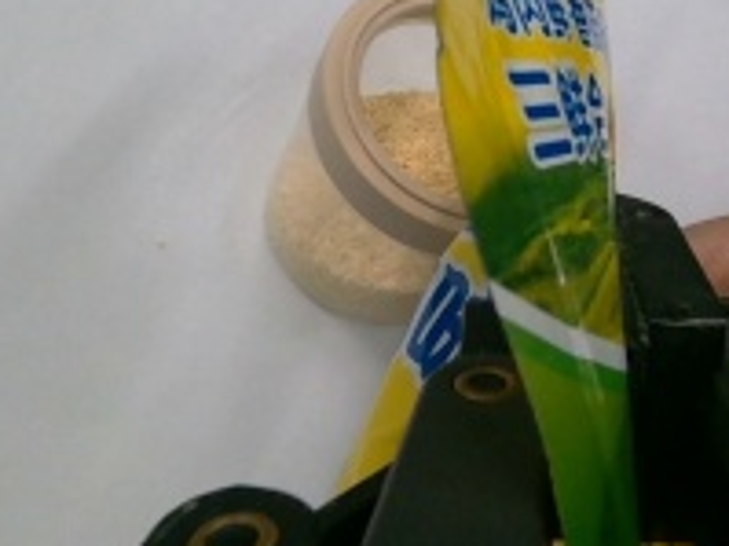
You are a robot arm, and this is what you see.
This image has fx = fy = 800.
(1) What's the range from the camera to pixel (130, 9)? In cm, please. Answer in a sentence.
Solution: The depth is 29.8 cm.
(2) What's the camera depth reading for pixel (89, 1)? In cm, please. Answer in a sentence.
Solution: That's 29.5 cm.
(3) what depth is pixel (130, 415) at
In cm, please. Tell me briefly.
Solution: About 25.7 cm from the camera.
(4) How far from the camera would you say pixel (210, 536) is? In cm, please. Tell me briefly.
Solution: 6.4 cm from the camera.
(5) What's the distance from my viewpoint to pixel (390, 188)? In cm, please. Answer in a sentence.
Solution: The depth is 19.9 cm.
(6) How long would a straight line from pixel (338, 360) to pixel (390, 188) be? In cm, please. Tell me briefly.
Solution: 9.5 cm or so.
